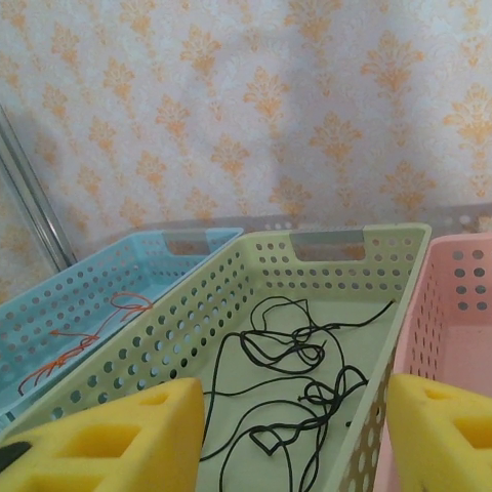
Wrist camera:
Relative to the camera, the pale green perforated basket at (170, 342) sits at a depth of 35 centimetres.
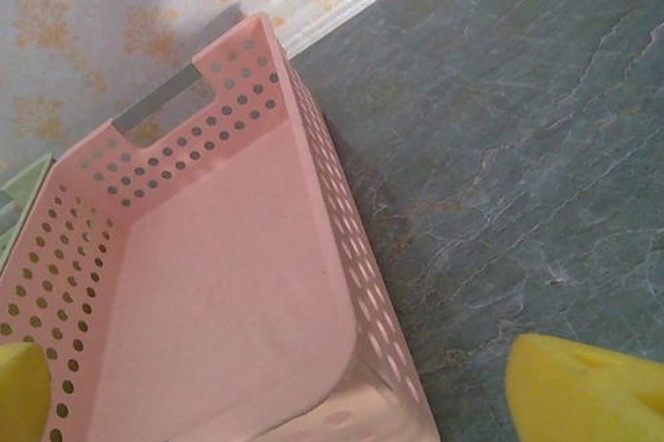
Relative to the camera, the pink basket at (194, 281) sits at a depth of 34 centimetres.
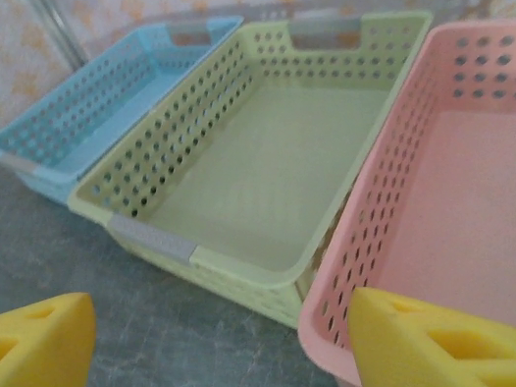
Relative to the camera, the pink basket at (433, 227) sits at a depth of 27 centimetres.
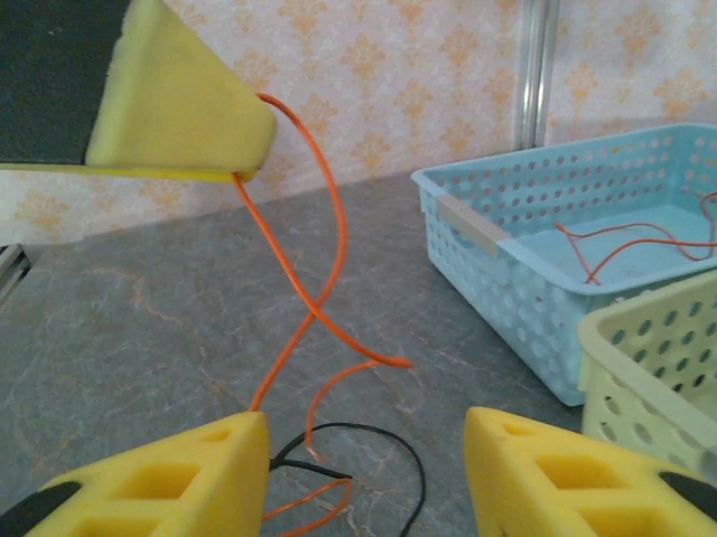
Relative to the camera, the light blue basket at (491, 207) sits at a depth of 39 centimetres.
